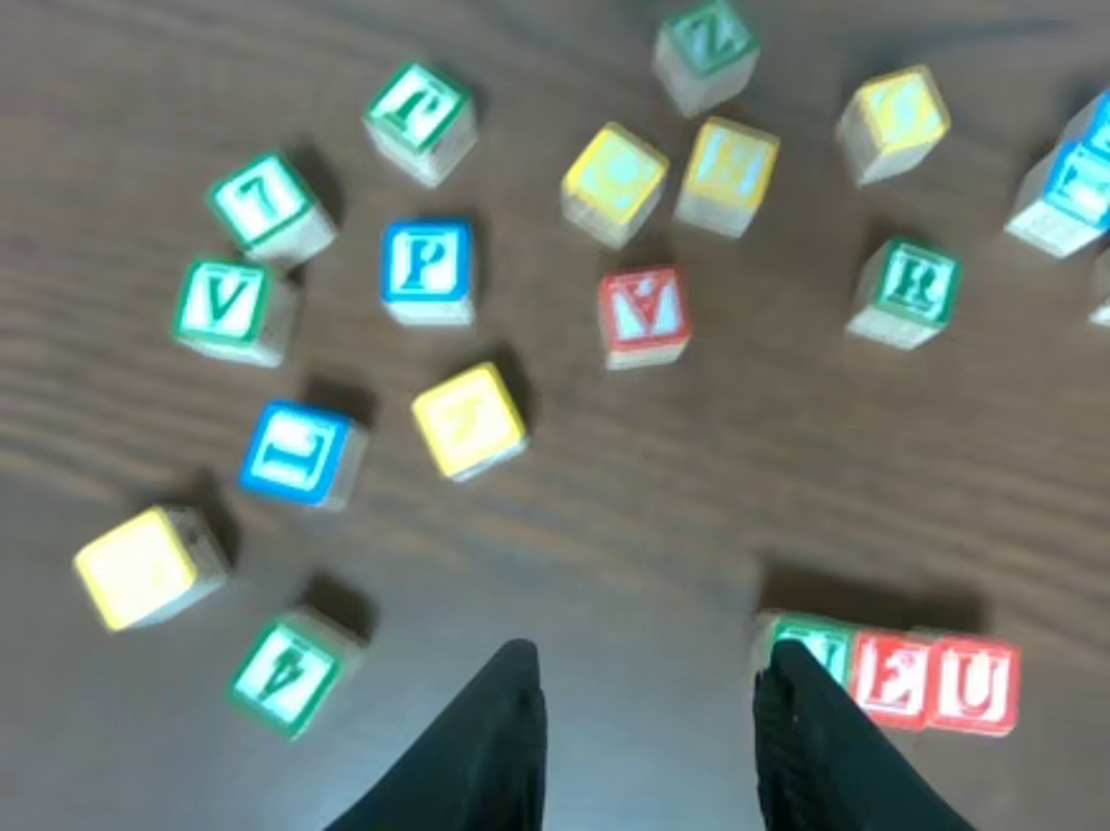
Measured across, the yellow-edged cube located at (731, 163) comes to 0.030 m.
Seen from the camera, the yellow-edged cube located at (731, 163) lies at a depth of 0.317 m.
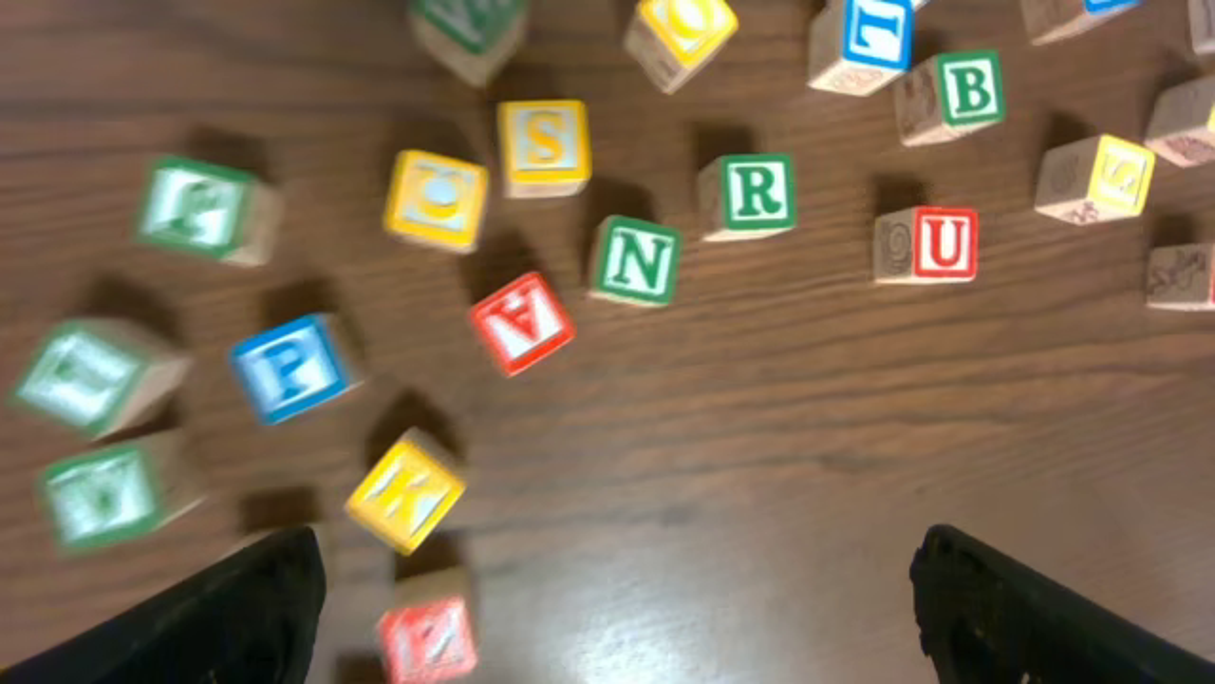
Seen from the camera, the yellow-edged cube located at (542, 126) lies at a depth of 0.227 m.
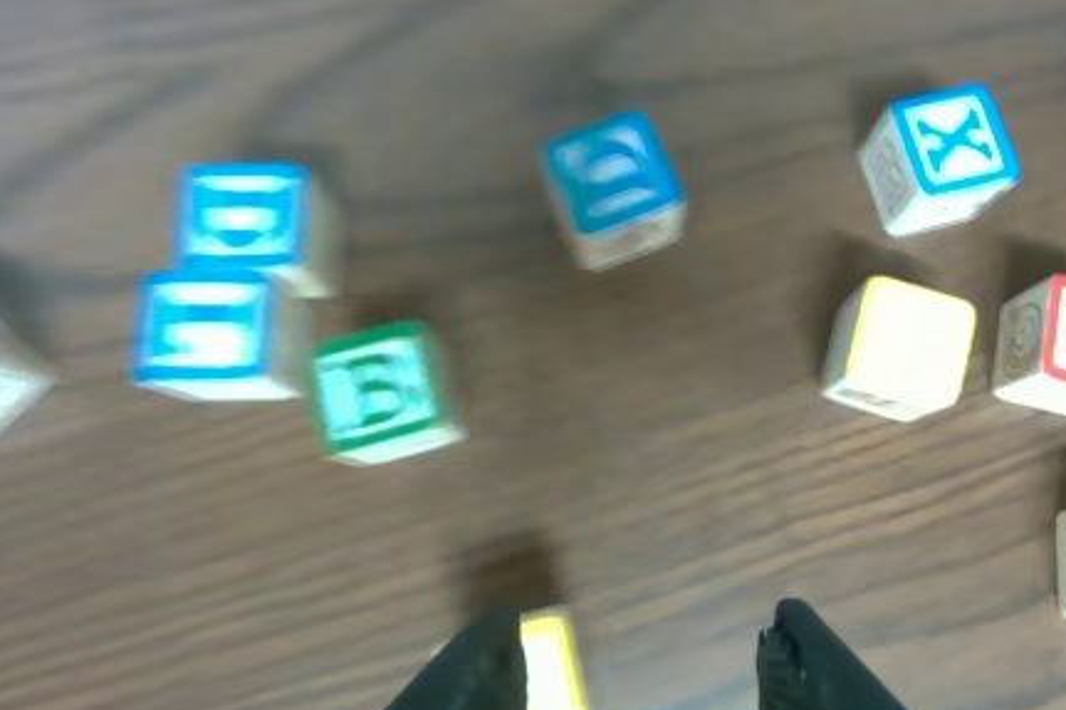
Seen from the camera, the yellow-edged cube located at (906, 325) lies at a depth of 0.214 m.
